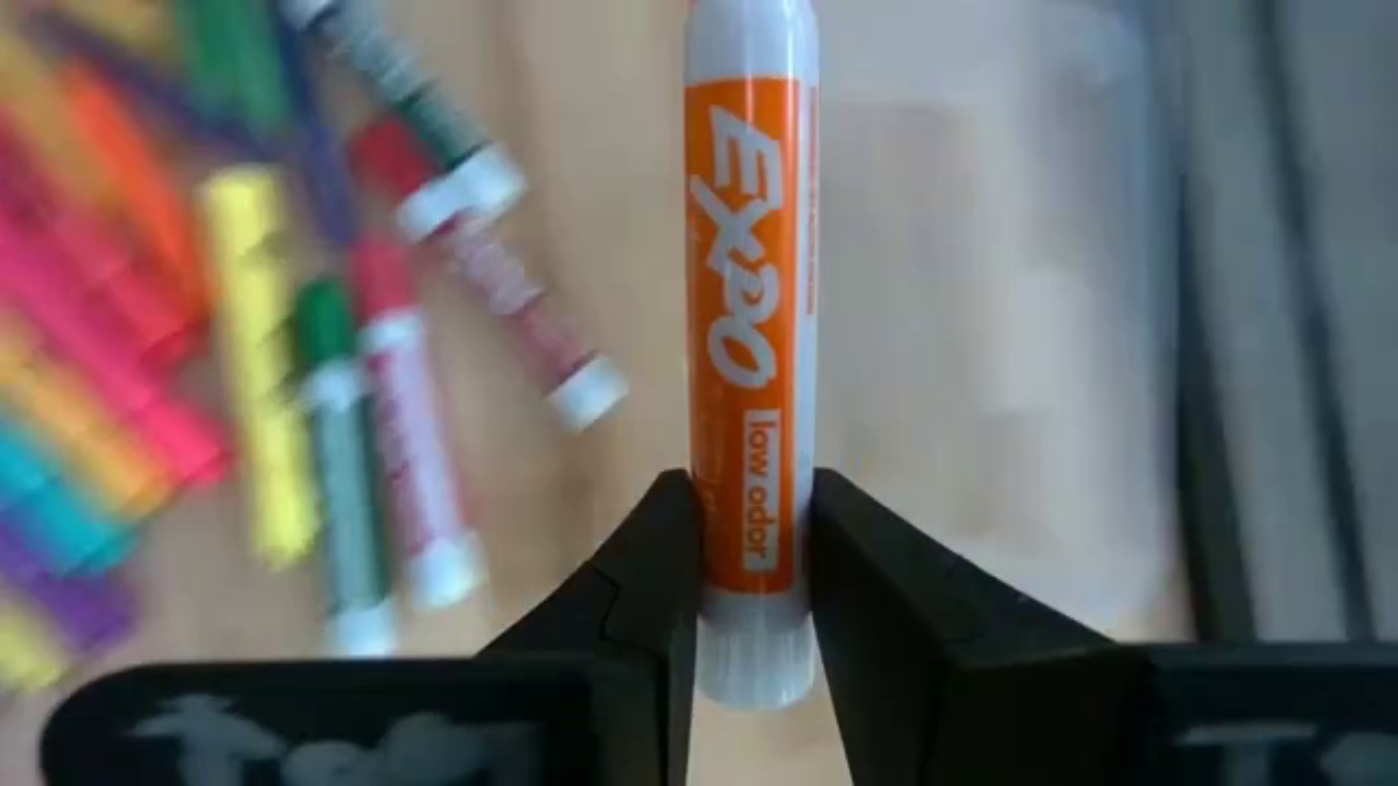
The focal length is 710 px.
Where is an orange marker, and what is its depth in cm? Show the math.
Position in the image: (162, 217)
Edge pixels: (71, 63), (206, 293)
Span in pixels = sqrt((206 - 71)^2 + (293 - 63)^2) = 267 px
Physical span: about 8.2 cm
Distance = focal length * physical span / span in pixels = 710 * 8.2 / 267 = 21.8 cm
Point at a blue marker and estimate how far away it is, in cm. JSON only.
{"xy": [75, 536], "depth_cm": 20.8}
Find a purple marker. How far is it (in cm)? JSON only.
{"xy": [90, 603], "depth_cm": 21.0}
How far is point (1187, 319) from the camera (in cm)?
29.0
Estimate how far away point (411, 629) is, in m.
0.236
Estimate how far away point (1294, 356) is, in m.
0.298
